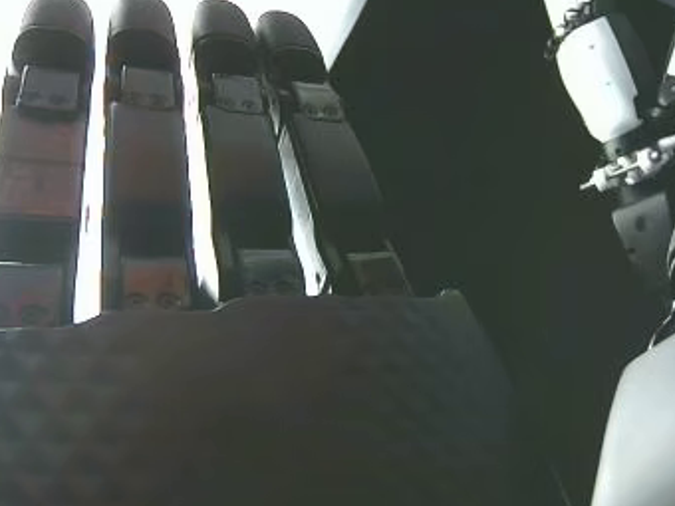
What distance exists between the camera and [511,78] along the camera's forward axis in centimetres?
76.3

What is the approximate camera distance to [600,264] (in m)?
0.733

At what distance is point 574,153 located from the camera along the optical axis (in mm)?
766

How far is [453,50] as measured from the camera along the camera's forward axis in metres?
0.729

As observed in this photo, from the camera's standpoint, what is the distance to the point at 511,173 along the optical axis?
75.9 centimetres

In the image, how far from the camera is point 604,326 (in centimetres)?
72.7

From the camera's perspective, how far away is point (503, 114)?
0.764 metres

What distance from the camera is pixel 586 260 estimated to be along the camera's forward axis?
2.407 feet

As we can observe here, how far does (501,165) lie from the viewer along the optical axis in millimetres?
766
